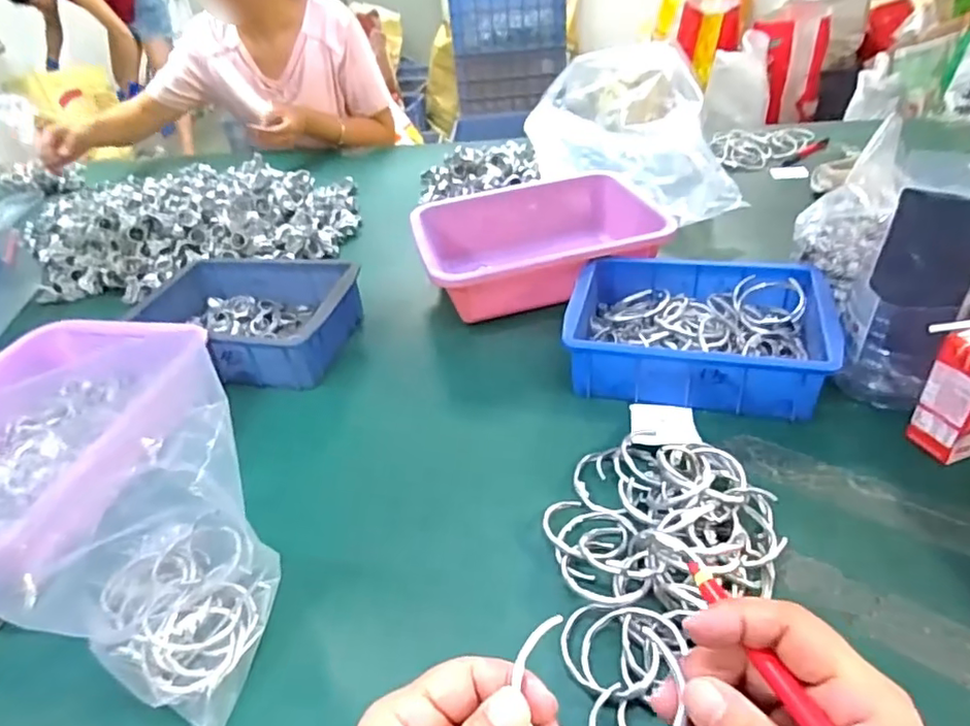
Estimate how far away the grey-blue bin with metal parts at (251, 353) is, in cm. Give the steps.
Endpoints: (128, 317), (363, 317)
Actual size ≈ 28.7 cm
Size in pixels = 363 - 128 = 235 px
Focal length ≈ 600 px
Depth = focal length × actual size / size in pixels = 600 × 28.7 / 235 = 73.3 cm
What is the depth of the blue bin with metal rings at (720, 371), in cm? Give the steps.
Endpoints: (561, 330), (845, 344)
Actual size ≈ 29.2 cm
Size in pixels = √((845 - 561)² + (344 - 330)²) = 284 px
Depth = focal length × actual size / size in pixels = 600 × 29.2 / 284 = 61.7 cm
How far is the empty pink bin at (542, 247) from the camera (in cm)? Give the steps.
Endpoints: (425, 269), (675, 220)
Actual size ≈ 33.6 cm
Size in pixels = √((675 - 425)² + (269 - 220)²) = 255 px
Depth = focal length × actual size / size in pixels = 600 × 33.6 / 255 = 79.1 cm
